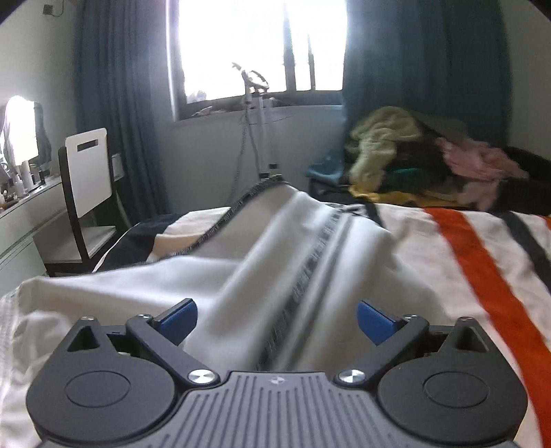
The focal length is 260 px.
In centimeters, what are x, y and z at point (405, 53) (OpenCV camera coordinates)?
(79.4, -115.3, 113.5)

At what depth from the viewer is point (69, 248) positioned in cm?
108.2

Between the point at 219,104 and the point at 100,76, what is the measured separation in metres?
0.959

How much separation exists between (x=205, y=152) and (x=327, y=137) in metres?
0.784

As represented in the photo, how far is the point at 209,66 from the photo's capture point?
1.475 metres

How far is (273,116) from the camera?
1.487 meters

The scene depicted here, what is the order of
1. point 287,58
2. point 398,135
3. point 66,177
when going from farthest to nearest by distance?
point 287,58 > point 398,135 > point 66,177

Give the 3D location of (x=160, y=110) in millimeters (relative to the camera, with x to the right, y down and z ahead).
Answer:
(-783, -885, 1481)

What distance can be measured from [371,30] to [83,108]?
2028 millimetres

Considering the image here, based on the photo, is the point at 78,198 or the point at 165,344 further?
the point at 78,198

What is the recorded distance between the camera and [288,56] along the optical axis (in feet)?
4.640

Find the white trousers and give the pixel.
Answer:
(262, 276)

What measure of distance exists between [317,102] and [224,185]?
0.814 metres

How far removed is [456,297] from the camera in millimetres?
297

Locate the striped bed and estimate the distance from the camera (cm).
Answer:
[482,248], 37.1 cm

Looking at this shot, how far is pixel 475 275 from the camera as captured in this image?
32.4 centimetres

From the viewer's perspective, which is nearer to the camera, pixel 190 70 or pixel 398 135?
pixel 398 135

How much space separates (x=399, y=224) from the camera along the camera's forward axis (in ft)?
1.456

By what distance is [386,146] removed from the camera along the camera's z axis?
112.3cm
